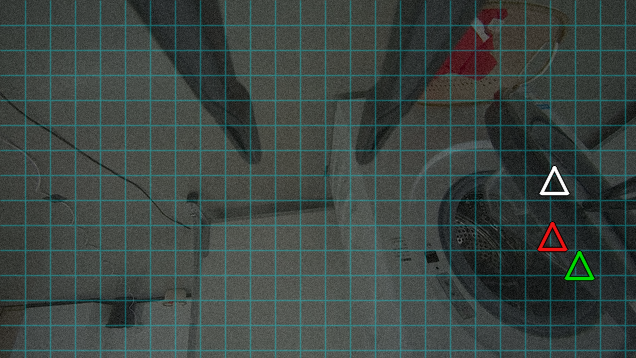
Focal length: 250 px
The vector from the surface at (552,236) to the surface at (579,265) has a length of 0.035 metres.
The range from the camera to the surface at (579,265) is 0.241 metres.
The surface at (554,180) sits 0.270 metres from the camera.
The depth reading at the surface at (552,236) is 0.262 metres.
